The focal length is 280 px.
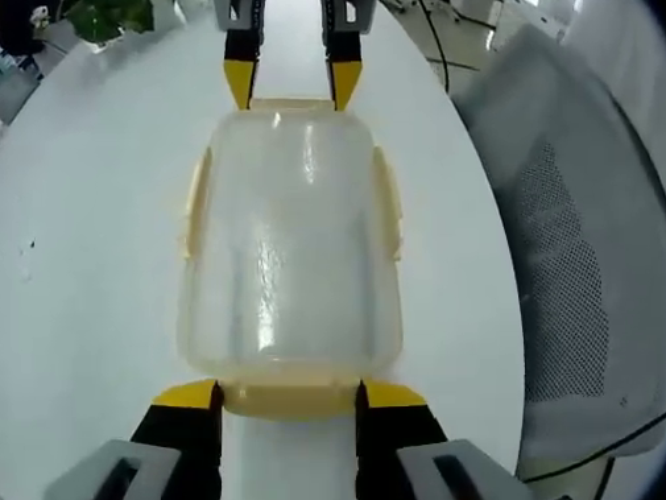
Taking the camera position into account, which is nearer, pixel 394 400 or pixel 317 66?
pixel 394 400

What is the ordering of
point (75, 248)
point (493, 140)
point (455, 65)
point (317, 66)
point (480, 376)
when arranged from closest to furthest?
point (480, 376) → point (75, 248) → point (493, 140) → point (317, 66) → point (455, 65)

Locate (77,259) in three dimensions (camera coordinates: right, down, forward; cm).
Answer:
(-29.4, 1.1, 22.3)

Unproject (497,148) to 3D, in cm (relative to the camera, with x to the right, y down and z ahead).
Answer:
(22.0, -13.1, 30.4)

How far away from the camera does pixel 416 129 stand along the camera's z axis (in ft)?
0.965

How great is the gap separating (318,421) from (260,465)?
61 millimetres

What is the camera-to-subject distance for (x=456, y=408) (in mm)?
187

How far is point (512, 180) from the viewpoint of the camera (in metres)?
0.299

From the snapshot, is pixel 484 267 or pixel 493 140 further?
pixel 493 140

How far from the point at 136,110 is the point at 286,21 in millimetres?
336

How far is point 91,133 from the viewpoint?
0.303 meters

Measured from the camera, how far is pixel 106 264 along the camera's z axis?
0.730 ft

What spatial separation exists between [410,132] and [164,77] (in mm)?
412

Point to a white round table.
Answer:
(58, 275)

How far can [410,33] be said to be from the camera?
71.65 inches

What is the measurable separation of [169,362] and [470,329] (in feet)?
0.841

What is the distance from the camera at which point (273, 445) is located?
0.173 metres

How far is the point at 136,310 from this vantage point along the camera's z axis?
0.207 metres
